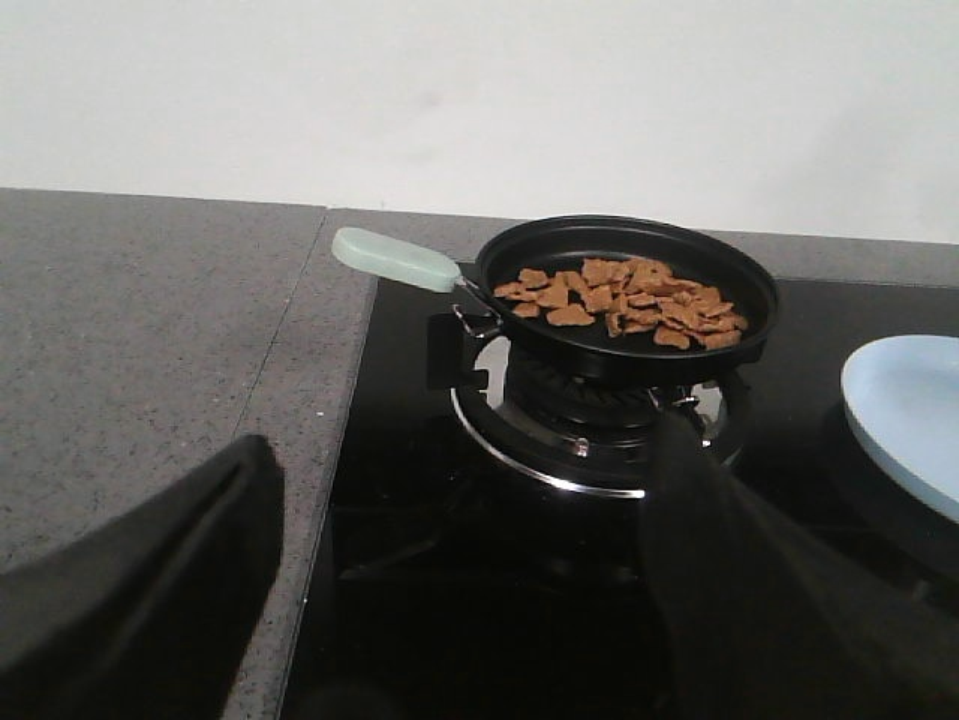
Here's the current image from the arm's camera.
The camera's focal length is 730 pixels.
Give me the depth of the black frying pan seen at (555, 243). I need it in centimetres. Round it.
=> 47cm
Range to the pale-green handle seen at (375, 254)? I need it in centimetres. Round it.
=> 35cm
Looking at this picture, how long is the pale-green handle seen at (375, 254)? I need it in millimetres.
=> 63mm
